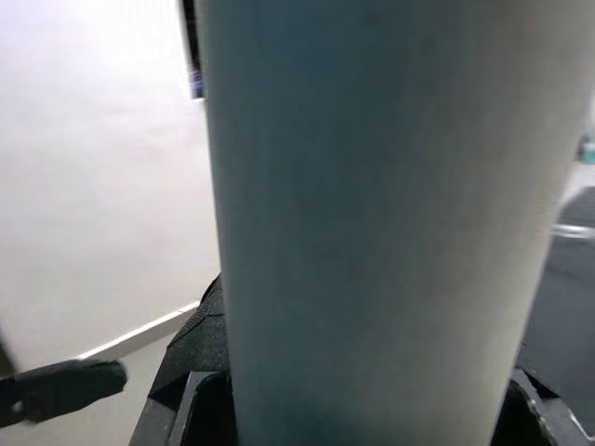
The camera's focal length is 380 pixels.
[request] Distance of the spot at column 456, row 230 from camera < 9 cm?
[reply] Yes.
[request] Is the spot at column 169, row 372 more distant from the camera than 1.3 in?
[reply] Yes.
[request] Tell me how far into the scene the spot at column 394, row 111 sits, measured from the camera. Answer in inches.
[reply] About 1.7 in from the camera.
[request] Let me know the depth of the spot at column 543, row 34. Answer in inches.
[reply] 1.6 in from the camera.
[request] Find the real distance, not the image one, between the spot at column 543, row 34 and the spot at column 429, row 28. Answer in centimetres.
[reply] Close to 1.3 cm.
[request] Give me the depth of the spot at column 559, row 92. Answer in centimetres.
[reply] I'd say 4.4 cm.
